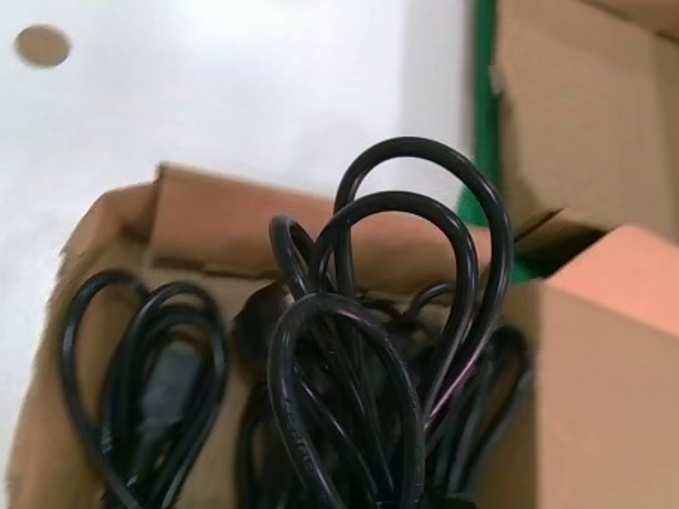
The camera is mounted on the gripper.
viewer distance to the spot at pixel 317,215 - 0.274 m
point-to-point distance the spot at pixel 535,241–the spot at pixel 121,71 - 0.252 m
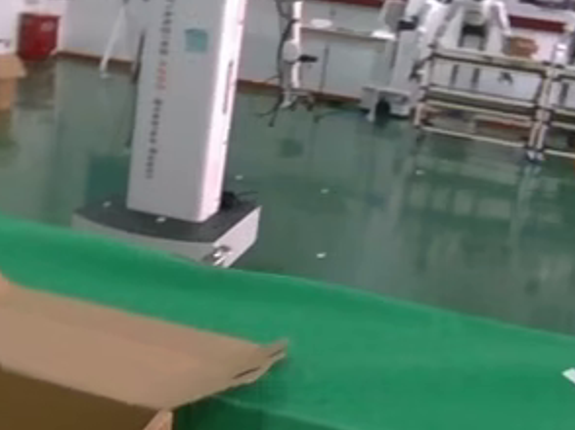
viewer distance to the spot at pixel 159,268 - 0.807 m
point-to-point distance the spot at pixel 538,59–the spot at pixel 69,36 - 4.130 m
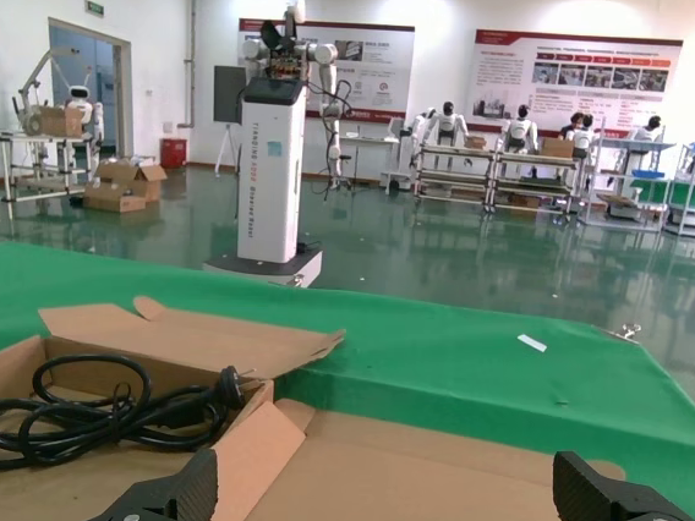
viewer distance to the spot at pixel 45,510 - 0.332 m
point-to-point distance the spot at pixel 406,429–the spot at pixel 520,462 - 0.106 m
